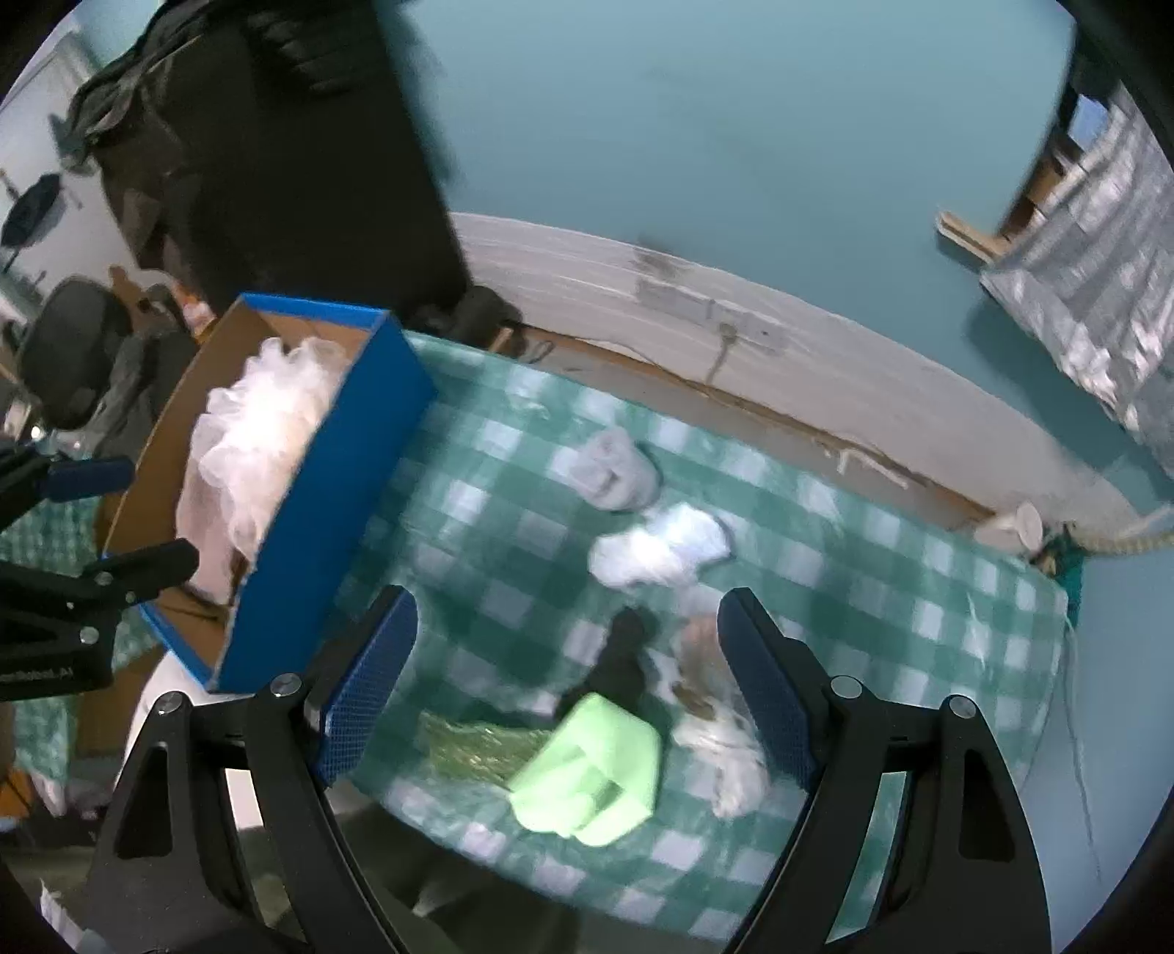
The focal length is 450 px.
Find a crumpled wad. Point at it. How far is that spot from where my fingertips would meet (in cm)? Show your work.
Where the fingertips would meet: pixel (572, 599), depth ≈ 12.9 cm
Crumpled wad: pixel (660, 547), depth ≈ 28.7 cm
Forward = object depth - fingertip depth = 28.7 - 12.9 = 15.8 cm
Right of the fingertips ≈ 5.8 cm
Down from the fingertips ≈ 1.0 cm
Total distance = sqrt(forward^2 + right^2 + down^2) = sqrt(15.8^2 + 5.8^2 + 1.0^2) = 16.9 cm
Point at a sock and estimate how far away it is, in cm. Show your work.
Location: (615, 470)
Opposite edges: (584, 443), (642, 509)
Size in the image = sqrt((642 - 584)^2 + (509 - 443)^2) = 88 px
Actual size ≈ 6.5 cm
Distance = focal length * actual size / size in the image = 450 * 6.5 / 88 = 33.2 cm
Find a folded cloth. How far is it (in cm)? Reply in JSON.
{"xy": [591, 773], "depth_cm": 23.6}
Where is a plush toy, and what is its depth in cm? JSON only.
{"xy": [715, 726], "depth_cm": 24.3}
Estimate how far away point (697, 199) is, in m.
0.674
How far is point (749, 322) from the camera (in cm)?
88.3
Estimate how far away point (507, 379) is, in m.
0.400
